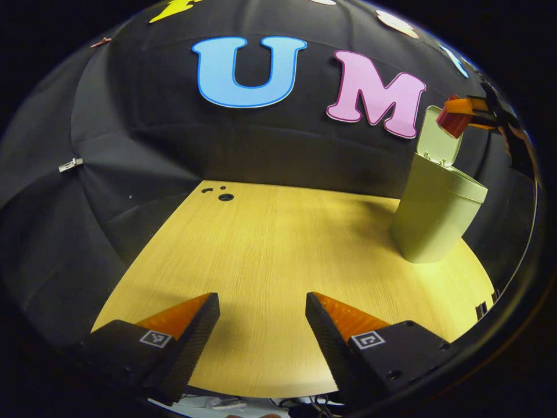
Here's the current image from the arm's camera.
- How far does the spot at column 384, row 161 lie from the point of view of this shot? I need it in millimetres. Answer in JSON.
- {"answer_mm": 583}
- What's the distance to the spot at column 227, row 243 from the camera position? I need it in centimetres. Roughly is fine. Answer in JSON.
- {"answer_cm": 43}
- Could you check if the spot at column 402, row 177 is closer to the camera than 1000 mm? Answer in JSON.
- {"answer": true}
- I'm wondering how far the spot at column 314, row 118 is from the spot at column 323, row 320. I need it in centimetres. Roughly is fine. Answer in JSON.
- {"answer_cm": 58}
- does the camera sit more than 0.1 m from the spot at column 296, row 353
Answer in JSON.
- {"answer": true}
